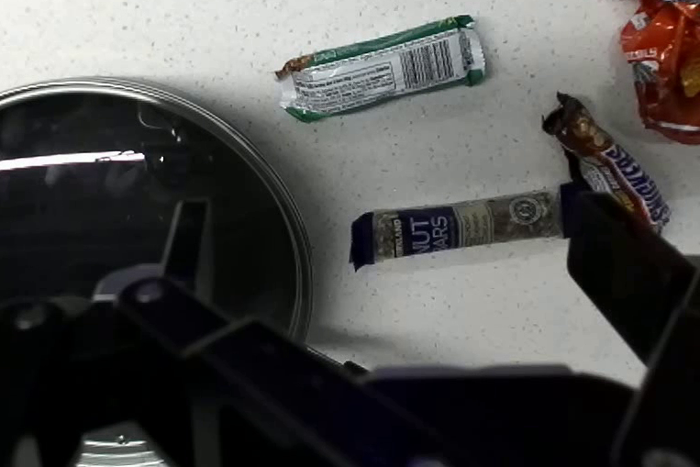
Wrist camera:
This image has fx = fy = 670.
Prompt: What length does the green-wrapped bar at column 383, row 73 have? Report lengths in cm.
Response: 13.2 centimetres end to end.

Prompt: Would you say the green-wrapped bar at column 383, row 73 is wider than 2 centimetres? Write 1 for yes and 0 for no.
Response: 1

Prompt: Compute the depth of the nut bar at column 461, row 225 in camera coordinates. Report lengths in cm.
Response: Approximately 46.1 centimetres.

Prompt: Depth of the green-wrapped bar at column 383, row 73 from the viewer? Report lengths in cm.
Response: I'd say 42.3 centimetres.

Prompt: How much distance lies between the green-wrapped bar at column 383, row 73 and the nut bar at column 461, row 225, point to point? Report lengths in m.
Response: My estimate is 0.123 metres.

